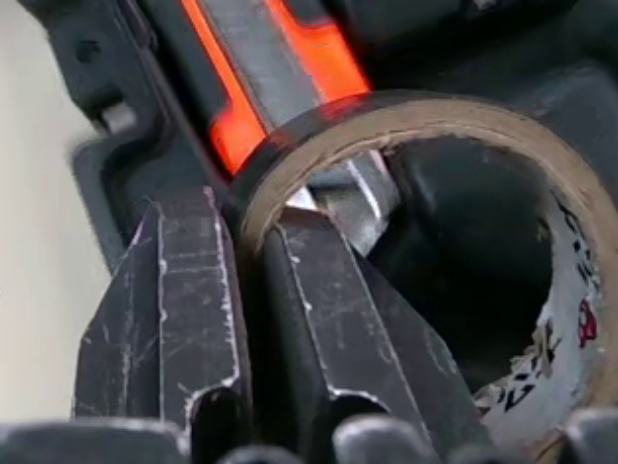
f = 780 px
The distance from the small tape roll at column 591, row 247 to the point at column 216, row 380 is 52 mm.
Seen from the camera, of the point at column 384, row 64 and the small tape roll at column 591, row 247 the further one is the point at column 384, row 64.
The scene depth at the point at column 443, row 44 is 149 mm.
Between the point at column 168, row 285 and the point at column 607, row 241, the distance is 51 mm.
